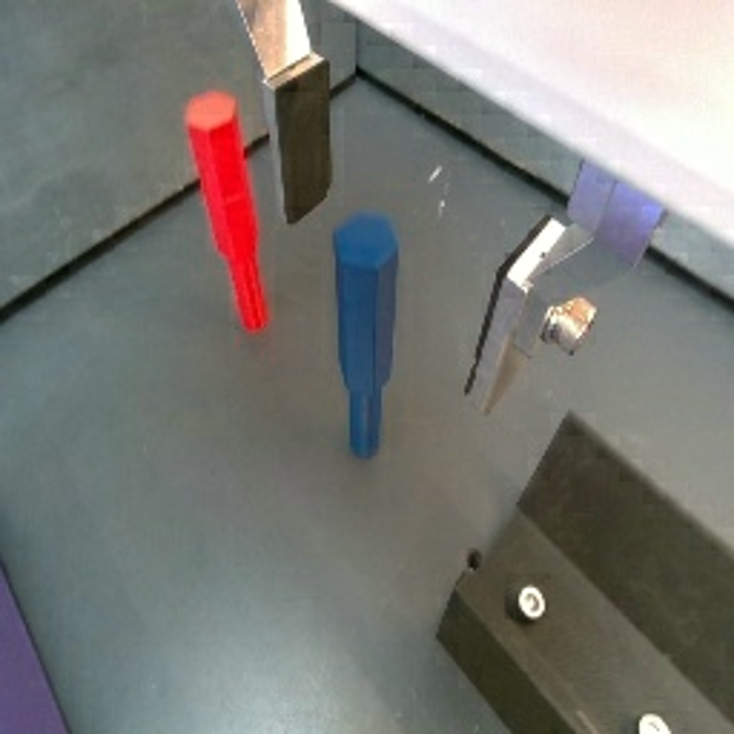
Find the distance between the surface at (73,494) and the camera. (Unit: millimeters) 218
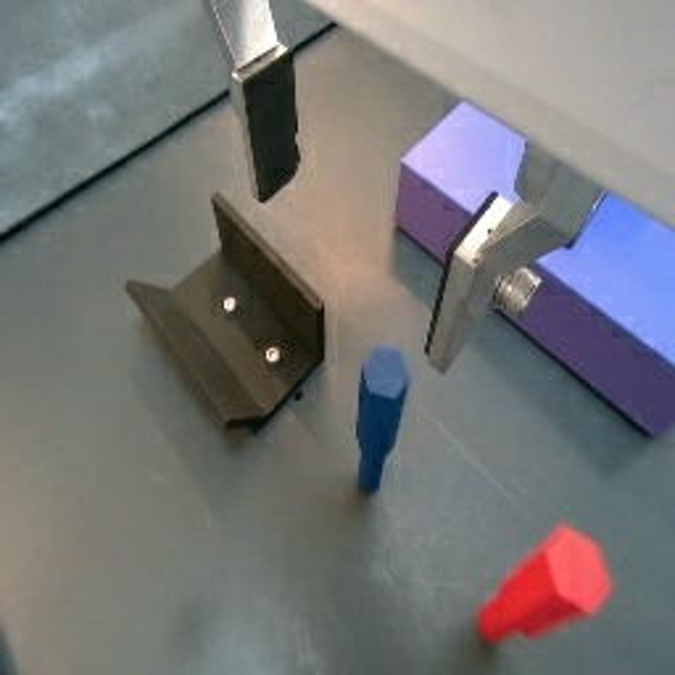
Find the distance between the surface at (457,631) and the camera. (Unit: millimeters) 232
